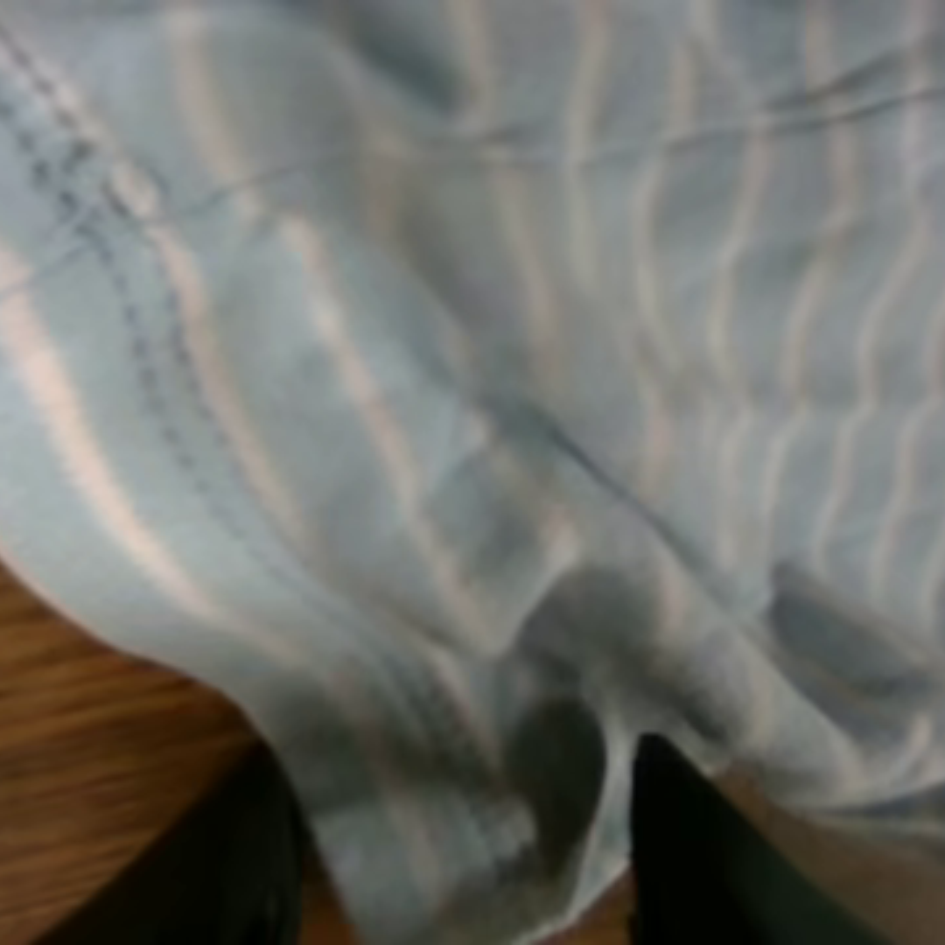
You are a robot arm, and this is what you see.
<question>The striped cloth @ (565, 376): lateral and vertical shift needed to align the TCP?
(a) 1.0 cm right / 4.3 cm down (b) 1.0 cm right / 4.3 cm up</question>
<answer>b</answer>
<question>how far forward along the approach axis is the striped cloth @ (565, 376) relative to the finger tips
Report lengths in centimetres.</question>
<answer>1.0 cm</answer>
